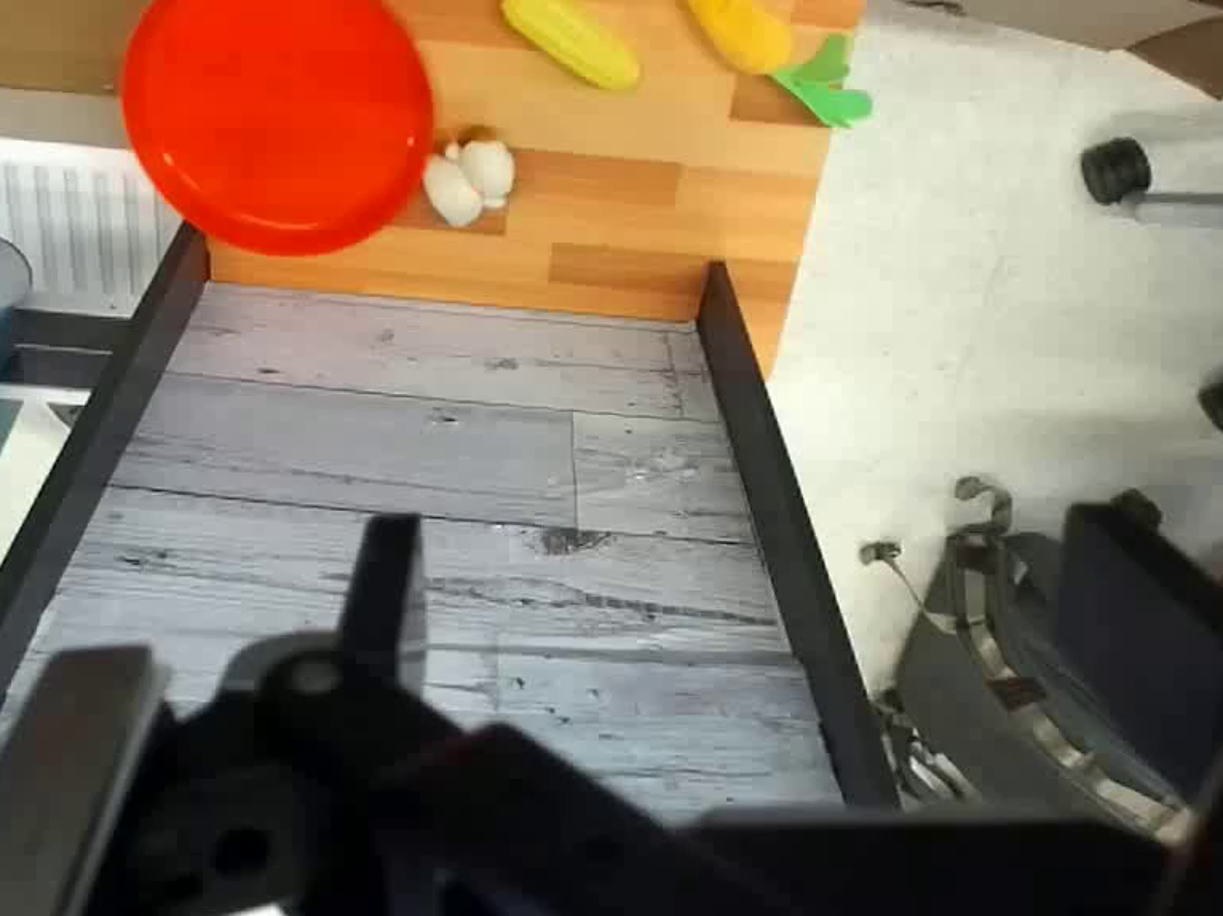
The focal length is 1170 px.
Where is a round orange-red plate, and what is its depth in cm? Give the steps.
Position in the image: (273, 75)
Opposite edges: (122, 105), (431, 105)
Apparent span = 431 − 122 = 309 px
Actual span ≈ 18.0 cm
Depth = focal length × actual span / apparent span = 1170 × 18.0 / 309 = 68.2 cm
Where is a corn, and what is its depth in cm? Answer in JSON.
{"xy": [543, 16], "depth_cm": 65.8}
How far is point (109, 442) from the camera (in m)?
0.57
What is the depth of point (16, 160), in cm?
72.8
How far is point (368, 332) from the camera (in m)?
0.72
